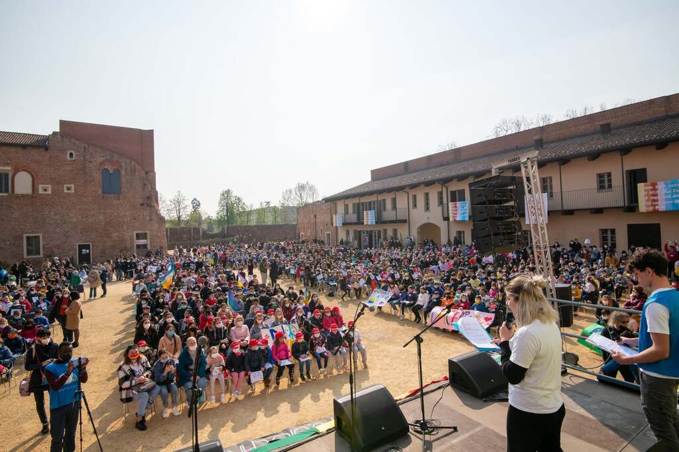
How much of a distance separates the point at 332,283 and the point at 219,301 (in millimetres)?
6726

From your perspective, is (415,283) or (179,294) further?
(415,283)

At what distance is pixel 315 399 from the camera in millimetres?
7398

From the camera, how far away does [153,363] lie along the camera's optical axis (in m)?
7.43

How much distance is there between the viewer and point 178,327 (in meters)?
9.59

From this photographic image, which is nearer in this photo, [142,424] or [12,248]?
[142,424]

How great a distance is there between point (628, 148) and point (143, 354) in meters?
22.2

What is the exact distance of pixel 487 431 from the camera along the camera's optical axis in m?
4.36

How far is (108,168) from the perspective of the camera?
32.2 metres

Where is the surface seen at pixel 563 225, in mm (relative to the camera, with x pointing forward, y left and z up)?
(20516, -13239, 20)

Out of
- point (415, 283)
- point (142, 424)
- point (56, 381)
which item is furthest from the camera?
point (415, 283)

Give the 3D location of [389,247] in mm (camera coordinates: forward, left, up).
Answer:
(29703, -4275, -1840)

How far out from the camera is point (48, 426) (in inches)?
254

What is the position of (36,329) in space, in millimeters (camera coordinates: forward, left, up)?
(9070, 7911, -2706)

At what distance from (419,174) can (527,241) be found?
14.4 meters

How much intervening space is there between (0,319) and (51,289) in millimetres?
5561

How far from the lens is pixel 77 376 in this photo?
5.20 metres

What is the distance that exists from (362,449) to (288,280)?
20055 millimetres

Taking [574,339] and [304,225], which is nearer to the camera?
[574,339]

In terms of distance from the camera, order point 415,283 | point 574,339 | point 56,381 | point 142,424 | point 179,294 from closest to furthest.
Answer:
point 56,381, point 142,424, point 574,339, point 179,294, point 415,283

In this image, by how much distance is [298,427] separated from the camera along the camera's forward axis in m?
5.81

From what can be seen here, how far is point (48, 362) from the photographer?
5426mm

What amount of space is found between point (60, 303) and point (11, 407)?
4.20 metres
